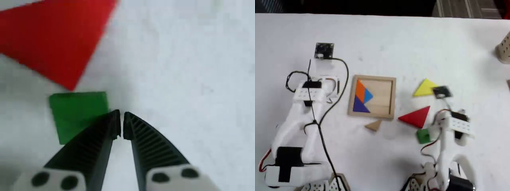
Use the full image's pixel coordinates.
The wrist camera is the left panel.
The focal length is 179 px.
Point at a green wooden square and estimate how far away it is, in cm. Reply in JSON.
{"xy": [77, 113], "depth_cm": 11.6}
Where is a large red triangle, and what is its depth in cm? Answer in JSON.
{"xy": [56, 38], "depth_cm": 10.2}
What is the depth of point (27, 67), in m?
0.11
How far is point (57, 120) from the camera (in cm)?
11.7
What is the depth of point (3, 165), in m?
0.14
